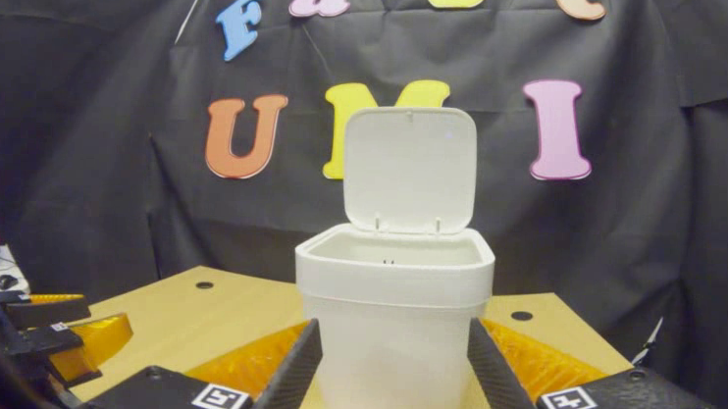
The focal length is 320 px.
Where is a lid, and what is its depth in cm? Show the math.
Location: (408, 141)
Edge pixels: (344, 168), (474, 172)
Span in the image = √((474 − 344)² + (172 − 168)²) = 130 px
Actual span ≈ 18.9 cm
Distance from the camera = focal length × actual span / span in the image = 320 × 18.9 / 130 = 46.5 cm
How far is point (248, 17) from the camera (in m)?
0.927
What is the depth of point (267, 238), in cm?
87.7
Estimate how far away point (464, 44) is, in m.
0.814
